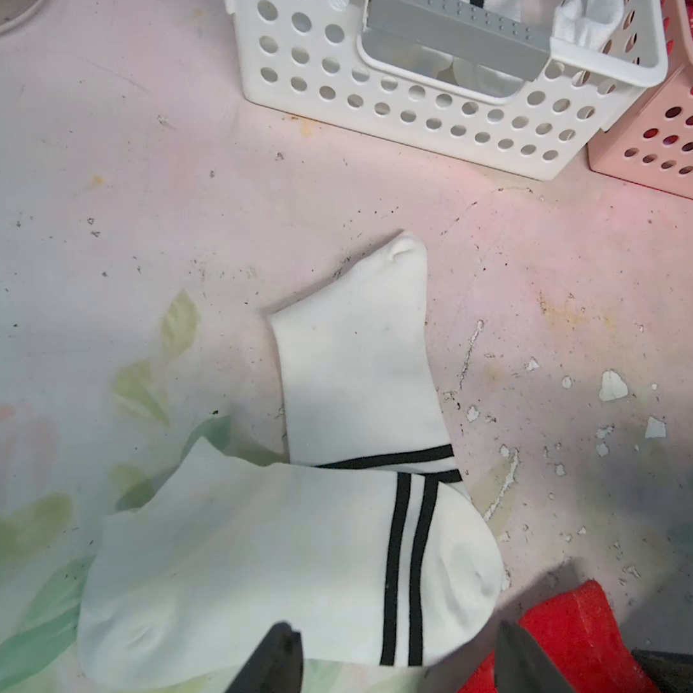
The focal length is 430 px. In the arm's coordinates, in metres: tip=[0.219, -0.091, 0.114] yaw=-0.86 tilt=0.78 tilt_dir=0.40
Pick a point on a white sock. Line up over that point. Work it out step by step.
White sock: at (249, 546)
Where the gripper would land: (334, 568)
Gap right in the image ~ -0.036 m
Gap up in the image ~ 0.009 m
Image right, in the arm's axes = (cos(yaw), sin(yaw)) = (cos(-0.86), sin(-0.86)) = (0.652, -0.758)
Image up, in the arm's axes = (-sin(yaw), cos(yaw)) = (0.758, 0.652)
Move = gap right * image right + gap up * image up = -0.036 * (0.652, -0.758) + 0.009 * (0.758, 0.652) = (-0.017, 0.033) m
Goal = tip + move = (0.219, -0.091) + (-0.017, 0.033) = (0.202, -0.058) m
Distance to move = sqrt((-0.017)**2 + 0.033**2) = 0.037 m
Lined up to begin with (within 0.02 m)? 0.037 >= 0.02, so no
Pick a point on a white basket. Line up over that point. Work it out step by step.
White basket: at (308, 72)
Where the gripper would land: (334, 568)
Gap right in the image ~ -0.025 m
Gap up in the image ~ 0.219 m
Image right, in the arm's axes = (cos(yaw), sin(yaw)) = (cos(-0.86), sin(-0.86)) = (0.652, -0.758)
Image up, in the arm's axes = (-sin(yaw), cos(yaw)) = (0.758, 0.652)
Move = gap right * image right + gap up * image up = -0.025 * (0.652, -0.758) + 0.219 * (0.758, 0.652) = (0.150, 0.162) m
Goal = tip + move = (0.219, -0.091) + (0.150, 0.162) = (0.369, 0.071) m
Distance to move = sqrt(0.150**2 + 0.162**2) = 0.221 m
Lined up to begin with (within 0.02 m)? 0.221 >= 0.02, so no
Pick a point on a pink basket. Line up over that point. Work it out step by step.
Pink basket: at (669, 148)
Where the gripper would land: (334, 568)
Gap right in the image ~ 0.194 m
Gap up in the image ~ 0.224 m
Image right, in the arm's axes = (cos(yaw), sin(yaw)) = (cos(-0.86), sin(-0.86)) = (0.652, -0.758)
Image up, in the arm's axes = (-sin(yaw), cos(yaw)) = (0.758, 0.652)
Move = gap right * image right + gap up * image up = 0.194 * (0.652, -0.758) + 0.224 * (0.758, 0.652) = (0.296, -0.001) m
Goal = tip + move = (0.219, -0.091) + (0.296, -0.001) = (0.515, -0.092) m
Distance to move = sqrt(0.296**2 + (-0.001)**2) = 0.296 m
Lined up to begin with (within 0.02 m)? 0.296 >= 0.02, so no
